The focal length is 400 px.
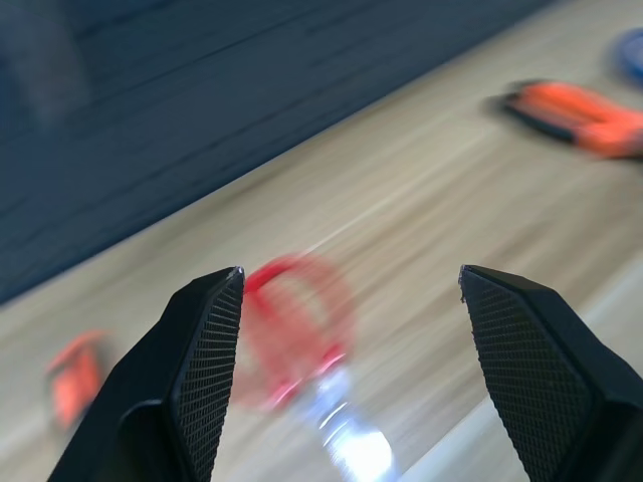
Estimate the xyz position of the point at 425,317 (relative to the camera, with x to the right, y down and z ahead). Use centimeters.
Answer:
(6.1, 4.4, 23.2)

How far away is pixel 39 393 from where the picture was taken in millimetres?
230

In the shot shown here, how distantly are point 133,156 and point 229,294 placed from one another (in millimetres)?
212

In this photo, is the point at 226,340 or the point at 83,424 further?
the point at 226,340

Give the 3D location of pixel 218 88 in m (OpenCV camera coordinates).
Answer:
(-0.070, -0.105, 0.268)

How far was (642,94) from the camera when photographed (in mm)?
326

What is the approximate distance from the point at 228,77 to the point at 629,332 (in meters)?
0.286

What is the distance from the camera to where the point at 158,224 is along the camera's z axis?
0.301 meters

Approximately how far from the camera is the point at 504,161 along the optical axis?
0.299m

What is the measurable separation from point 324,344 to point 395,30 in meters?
0.260

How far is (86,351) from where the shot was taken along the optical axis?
24.3cm

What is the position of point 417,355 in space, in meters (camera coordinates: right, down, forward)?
(0.053, 0.063, 0.220)

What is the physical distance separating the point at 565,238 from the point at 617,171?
0.079 metres

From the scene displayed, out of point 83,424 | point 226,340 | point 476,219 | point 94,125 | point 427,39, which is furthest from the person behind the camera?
point 427,39

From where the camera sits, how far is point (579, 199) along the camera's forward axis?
26.9cm

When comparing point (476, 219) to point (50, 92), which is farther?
point (476, 219)

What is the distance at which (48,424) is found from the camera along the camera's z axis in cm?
21.8

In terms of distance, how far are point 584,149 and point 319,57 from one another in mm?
211

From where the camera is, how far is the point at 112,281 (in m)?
0.275

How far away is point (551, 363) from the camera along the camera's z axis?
0.067 meters

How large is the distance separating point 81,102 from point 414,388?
24.4 cm

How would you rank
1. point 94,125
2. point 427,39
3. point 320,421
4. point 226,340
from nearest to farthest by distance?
point 226,340
point 320,421
point 94,125
point 427,39
